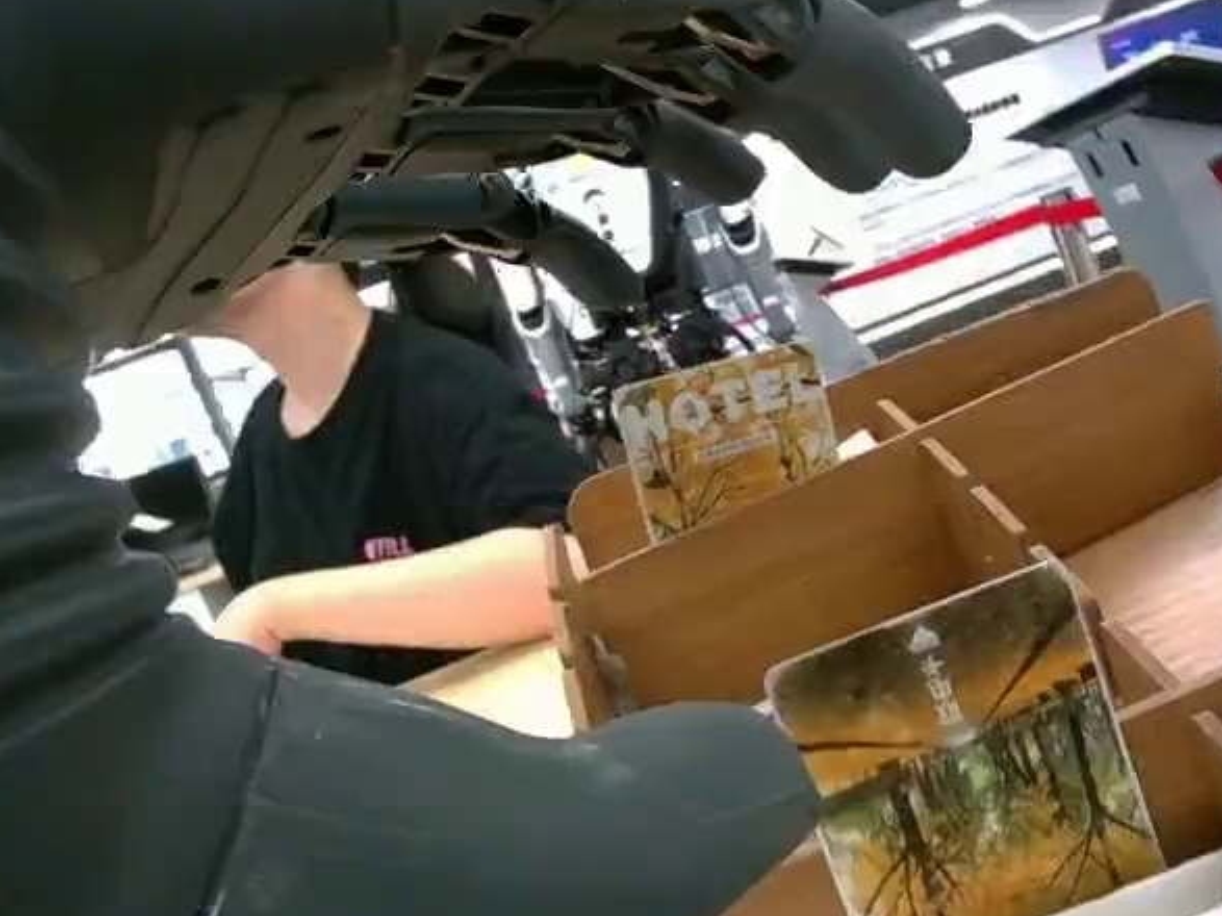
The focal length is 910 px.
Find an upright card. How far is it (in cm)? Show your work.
Pixel: (723, 438)
Edge pixels: (632, 466), (830, 408)
Apparent size = sqrt((830 - 632)^2 + (466 - 408)^2) = 206 px
True size ≈ 5.4 cm
Depth = focal length * true size / apparent size = 910 * 5.4 / 206 = 23.9 cm
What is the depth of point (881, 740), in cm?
15.4
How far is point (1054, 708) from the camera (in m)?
0.157
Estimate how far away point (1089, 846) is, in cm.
15.7
